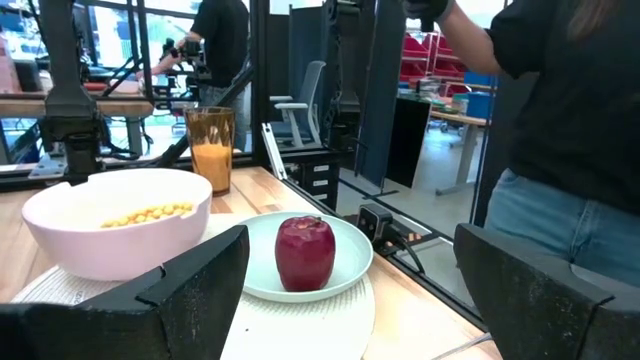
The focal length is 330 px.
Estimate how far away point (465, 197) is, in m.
3.37
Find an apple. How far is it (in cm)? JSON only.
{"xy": [305, 240], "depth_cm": 32.6}
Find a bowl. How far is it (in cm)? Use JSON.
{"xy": [112, 254], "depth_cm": 31.2}
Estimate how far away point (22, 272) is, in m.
0.37
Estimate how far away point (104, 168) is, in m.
0.67
